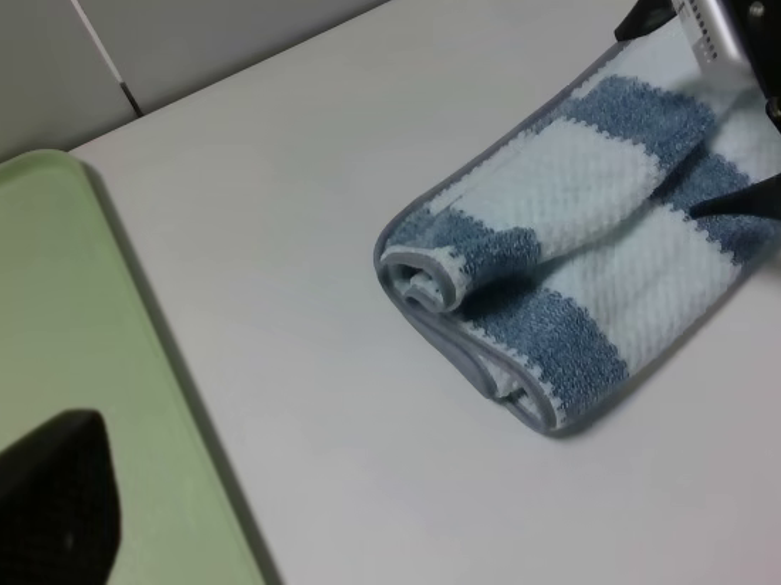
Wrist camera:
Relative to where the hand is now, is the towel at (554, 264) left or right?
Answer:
Right
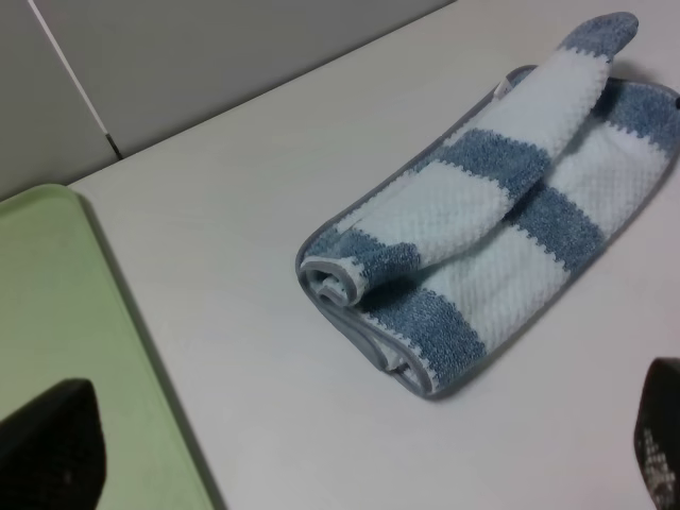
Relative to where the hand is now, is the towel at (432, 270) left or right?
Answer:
Right
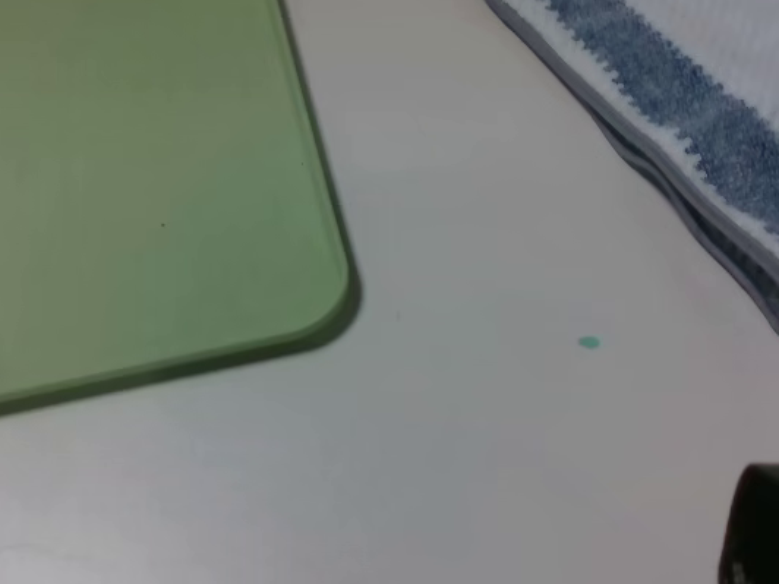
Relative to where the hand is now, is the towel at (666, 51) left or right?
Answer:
Right
